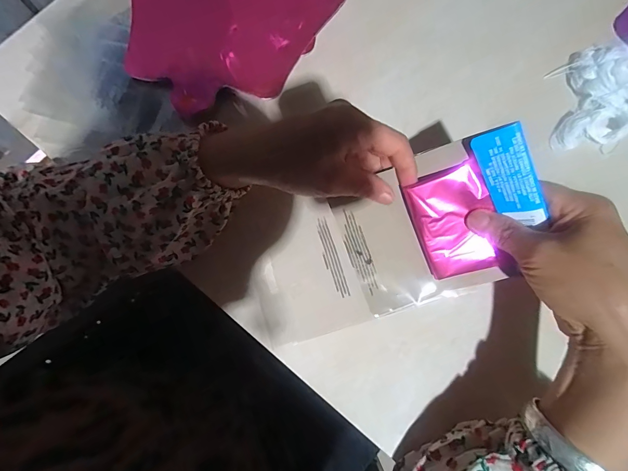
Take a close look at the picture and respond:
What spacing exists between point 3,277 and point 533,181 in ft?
1.19

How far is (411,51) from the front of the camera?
0.36m

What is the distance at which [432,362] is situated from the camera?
0.909 feet

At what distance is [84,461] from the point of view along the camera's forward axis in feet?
0.72

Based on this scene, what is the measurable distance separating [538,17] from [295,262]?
0.37 meters

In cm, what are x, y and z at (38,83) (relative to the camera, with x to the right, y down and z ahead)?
(-28.6, -15.8, 34.7)

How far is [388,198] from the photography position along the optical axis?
0.26 meters

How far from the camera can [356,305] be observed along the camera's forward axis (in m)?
0.29

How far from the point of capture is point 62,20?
0.36 metres

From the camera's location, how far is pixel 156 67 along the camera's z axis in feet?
1.13

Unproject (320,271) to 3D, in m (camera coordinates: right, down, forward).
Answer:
(0.006, 0.032, 0.299)

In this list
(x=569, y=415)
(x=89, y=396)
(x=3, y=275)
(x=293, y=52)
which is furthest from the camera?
(x=293, y=52)

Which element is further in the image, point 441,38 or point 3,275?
point 441,38

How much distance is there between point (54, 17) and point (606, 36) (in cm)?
59.5

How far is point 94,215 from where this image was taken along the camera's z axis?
0.24 metres

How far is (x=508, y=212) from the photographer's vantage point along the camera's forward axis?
236mm

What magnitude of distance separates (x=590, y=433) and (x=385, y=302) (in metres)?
0.15

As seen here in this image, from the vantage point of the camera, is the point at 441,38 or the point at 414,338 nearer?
the point at 414,338

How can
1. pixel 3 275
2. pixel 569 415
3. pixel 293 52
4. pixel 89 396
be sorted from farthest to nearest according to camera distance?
pixel 293 52 > pixel 89 396 > pixel 3 275 > pixel 569 415

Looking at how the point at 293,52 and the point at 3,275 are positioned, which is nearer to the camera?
the point at 3,275

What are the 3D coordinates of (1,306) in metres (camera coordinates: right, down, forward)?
(-0.213, 0.049, 0.228)

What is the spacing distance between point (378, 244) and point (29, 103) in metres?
0.38

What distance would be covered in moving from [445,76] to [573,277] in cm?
25.2
